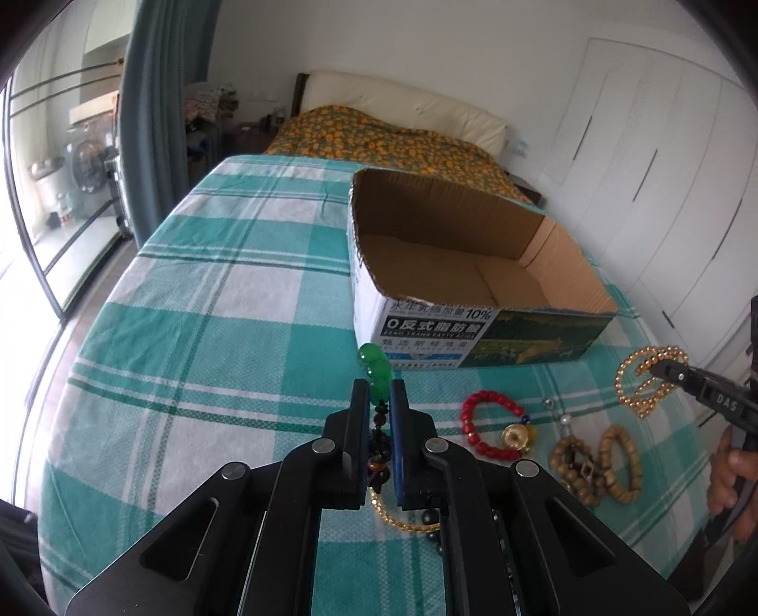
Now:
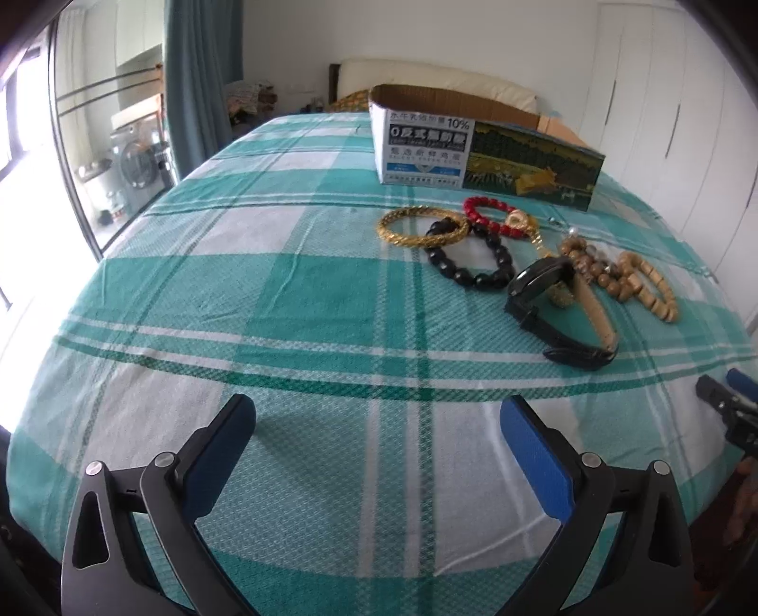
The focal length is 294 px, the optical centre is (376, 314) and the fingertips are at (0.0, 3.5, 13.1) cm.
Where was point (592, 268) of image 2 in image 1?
[576, 484]
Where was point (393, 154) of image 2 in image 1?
[385, 344]
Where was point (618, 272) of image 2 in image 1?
[597, 471]
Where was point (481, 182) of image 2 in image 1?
[481, 361]
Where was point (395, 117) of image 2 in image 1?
[397, 308]
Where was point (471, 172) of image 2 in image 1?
[474, 354]
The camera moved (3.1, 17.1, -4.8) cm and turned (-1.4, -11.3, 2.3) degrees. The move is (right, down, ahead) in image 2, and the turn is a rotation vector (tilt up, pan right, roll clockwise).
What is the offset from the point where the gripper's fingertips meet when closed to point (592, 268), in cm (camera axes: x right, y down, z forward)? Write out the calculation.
In image 1: (576, 484)
Lens distortion: too large to triangulate
Depth ≈ 18.8 cm
Right of the camera ≈ 17.5 cm
Down from the camera ≈ -3.7 cm
Offset = (right, down, depth) - fingertips = (17.5, -3.7, 18.8) - (0.0, 3.5, 13.1) = (17.5, -7.2, 5.7) cm
If I closed now, would that point be between the fingertips? no
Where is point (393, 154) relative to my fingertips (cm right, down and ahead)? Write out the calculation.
In image 1: (385, 344)
Lens distortion: too large to triangulate
Depth ≈ 25.4 cm
Right of the camera ≈ 1.7 cm
Down from the camera ≈ -15.5 cm
Offset = (right, down, depth) - fingertips = (1.7, -15.5, 25.4) - (0.0, 3.5, 13.1) = (1.7, -19.0, 12.3) cm
If I closed now, would that point be between the fingertips? no
